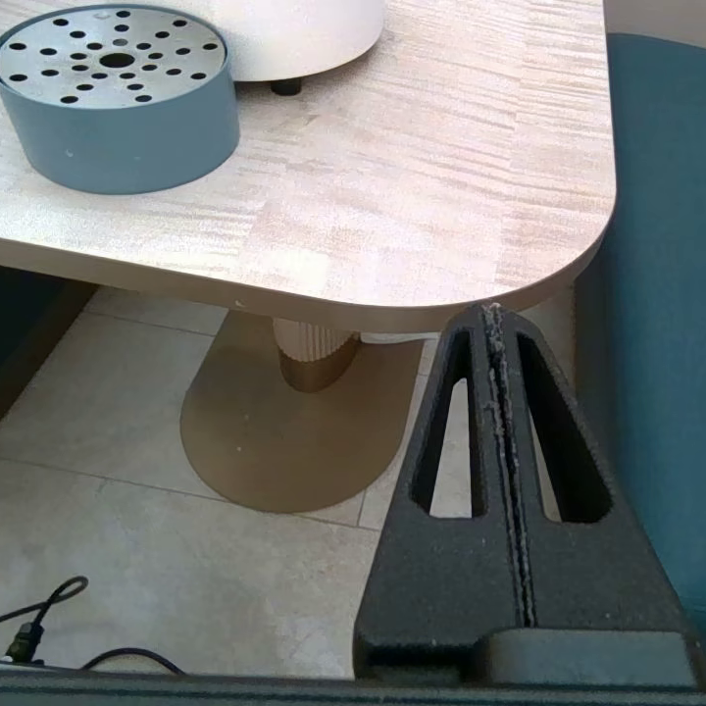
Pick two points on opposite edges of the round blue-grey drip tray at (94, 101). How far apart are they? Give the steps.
Actual size ≈ 11.1 cm
Edge pixels: (10, 116), (231, 79)
Apparent size = √((231 − 10)² + (116 − 79)²) = 224 px
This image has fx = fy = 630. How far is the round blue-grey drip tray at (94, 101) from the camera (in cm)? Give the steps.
Distance from the camera = focal length × actual size ÷ apparent size = 630 × 11.1 ÷ 224 = 31.2 cm
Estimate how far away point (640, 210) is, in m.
0.908
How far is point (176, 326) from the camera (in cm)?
120.1
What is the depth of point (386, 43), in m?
0.484
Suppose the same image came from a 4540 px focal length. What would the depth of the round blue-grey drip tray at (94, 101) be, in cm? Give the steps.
Distance from the camera = focal length × actual size ÷ apparent size = 4540 × 11.1 ÷ 224 = 225.0 cm
